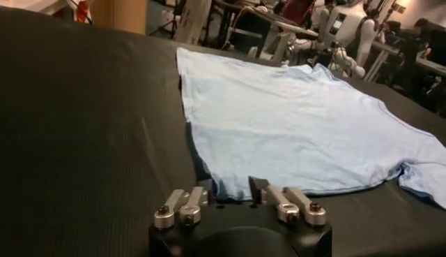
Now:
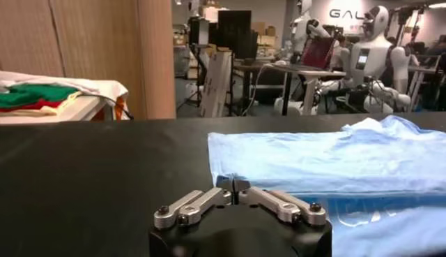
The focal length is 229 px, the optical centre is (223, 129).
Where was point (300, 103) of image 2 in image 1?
[271, 56]
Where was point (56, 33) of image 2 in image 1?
out of view
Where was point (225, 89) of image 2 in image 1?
[202, 23]
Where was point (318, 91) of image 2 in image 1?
[290, 47]
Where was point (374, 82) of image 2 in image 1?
[339, 49]
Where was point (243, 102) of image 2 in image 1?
[217, 42]
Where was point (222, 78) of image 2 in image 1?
[201, 11]
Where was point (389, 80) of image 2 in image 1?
[354, 52]
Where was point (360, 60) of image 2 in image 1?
[335, 24]
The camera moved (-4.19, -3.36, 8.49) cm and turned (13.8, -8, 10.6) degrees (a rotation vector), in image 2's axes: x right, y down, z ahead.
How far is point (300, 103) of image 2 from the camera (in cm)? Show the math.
Match in image 1: (271, 56)
Lens distortion: small
Without the rotation = (271, 56) rotated by (-13.8, 8, -10.6) degrees = (293, 101)
Parallax in x = 293 − 300 = -7 px, too small to triangulate
Depth ≈ 288.0 cm
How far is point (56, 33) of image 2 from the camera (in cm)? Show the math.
Match in image 1: out of view, so can't triangulate
Depth ≈ 134.6 cm
